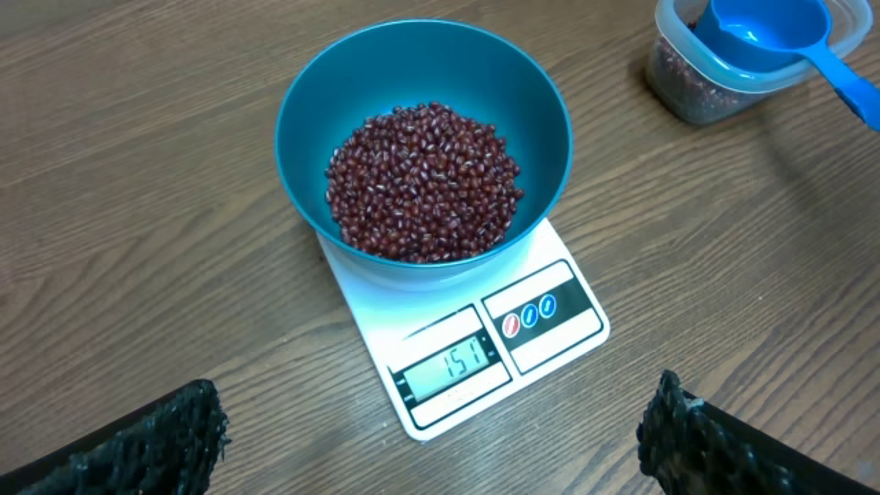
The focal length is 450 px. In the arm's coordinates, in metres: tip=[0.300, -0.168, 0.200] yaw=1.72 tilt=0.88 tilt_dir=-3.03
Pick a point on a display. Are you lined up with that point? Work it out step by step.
Display: pixel (462, 359)
Spot straight below the gripper: (425, 434)
Gap right in the picture ~ 0.023 m
Gap up in the picture ~ 0.045 m
Picture right, in the arm's axes = (cos(yaw), sin(yaw)) = (cos(1.72), sin(1.72)) = (-0.149, 0.989)
Picture up, in the arm's axes = (-sin(yaw), cos(yaw)) = (-0.989, -0.149)
Move = gap right * picture right + gap up * picture up = 0.023 * (-0.149, 0.989) + 0.045 * (-0.989, -0.149) = (-0.048, 0.016) m
Goal = tip + move = (0.300, -0.168) + (-0.048, 0.016) = (0.252, -0.152) m
Length of the move = sqrt((-0.048)**2 + 0.016**2) = 0.051 m
Lined up (within 0.02 m)? 0.051 >= 0.02, so no
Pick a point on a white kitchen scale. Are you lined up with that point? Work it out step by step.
White kitchen scale: pixel (472, 334)
Spot straight below the gripper: (425, 434)
Gap right in the picture ~ 0.028 m
Gap up in the picture ~ 0.061 m
Picture right, in the arm's axes = (cos(yaw), sin(yaw)) = (cos(1.72), sin(1.72)) = (-0.149, 0.989)
Picture up, in the arm's axes = (-sin(yaw), cos(yaw)) = (-0.989, -0.149)
Move = gap right * picture right + gap up * picture up = 0.028 * (-0.149, 0.989) + 0.061 * (-0.989, -0.149) = (-0.065, 0.019) m
Goal = tip + move = (0.300, -0.168) + (-0.065, 0.019) = (0.235, -0.149) m
Length of the move = sqrt((-0.065)**2 + 0.019**2) = 0.068 m
Lined up (within 0.02 m)? 0.068 >= 0.02, so no
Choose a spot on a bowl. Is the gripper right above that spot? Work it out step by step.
Bowl: pixel (420, 61)
Spot straight below the gripper: (425, 434)
Gap right in the picture ~ -0.010 m
Gap up in the picture ~ 0.231 m
Picture right, in the arm's axes = (cos(yaw), sin(yaw)) = (cos(1.72), sin(1.72)) = (-0.149, 0.989)
Picture up, in the arm's axes = (-sin(yaw), cos(yaw)) = (-0.989, -0.149)
Move = gap right * picture right + gap up * picture up = -0.010 * (-0.149, 0.989) + 0.231 * (-0.989, -0.149) = (-0.227, -0.044) m
Goal = tip + move = (0.300, -0.168) + (-0.227, -0.044) = (0.073, -0.212) m
Length of the move = sqrt((-0.227)**2 + (-0.044)**2) = 0.231 m
Lined up (within 0.02 m)? 0.231 >= 0.02, so no
